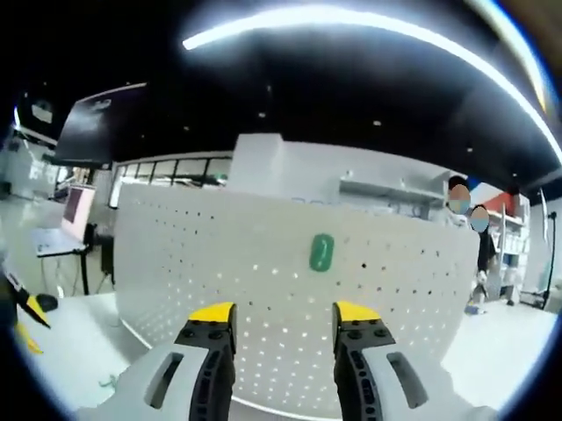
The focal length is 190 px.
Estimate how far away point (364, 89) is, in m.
1.595
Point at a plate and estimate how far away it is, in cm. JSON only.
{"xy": [219, 263], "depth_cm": 23.8}
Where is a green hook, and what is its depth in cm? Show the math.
Pixel: (321, 253)
Opposite edges: (318, 271), (324, 233)
Size in pixels = sqrt((324 - 318)^2 + (271 - 233)^2) = 38 px
Real size ≈ 4.5 cm
Distance from the camera = focal length * real size / size in pixels = 190 * 4.5 / 38 = 22.5 cm
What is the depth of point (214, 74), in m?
1.761
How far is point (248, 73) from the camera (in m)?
1.731
